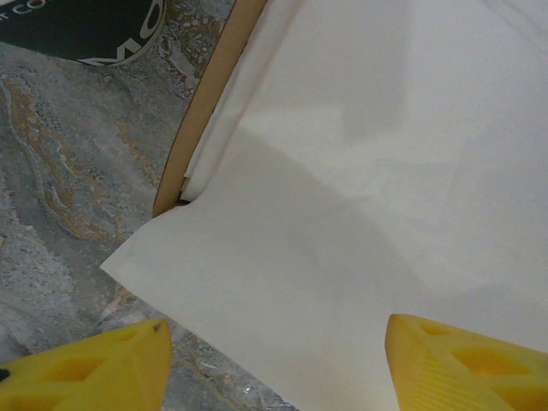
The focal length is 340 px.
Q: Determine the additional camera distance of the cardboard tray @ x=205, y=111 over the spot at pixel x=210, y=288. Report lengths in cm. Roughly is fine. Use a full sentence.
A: The additional distance from the camera to the cardboard tray @ x=205, y=111, beyond the spot at pixel x=210, y=288, is 3 cm.
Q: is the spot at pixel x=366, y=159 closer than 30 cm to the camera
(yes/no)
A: yes
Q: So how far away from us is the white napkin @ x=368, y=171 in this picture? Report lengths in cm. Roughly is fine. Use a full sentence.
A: In this image, the depth of the white napkin @ x=368, y=171 is roughly 15 cm.
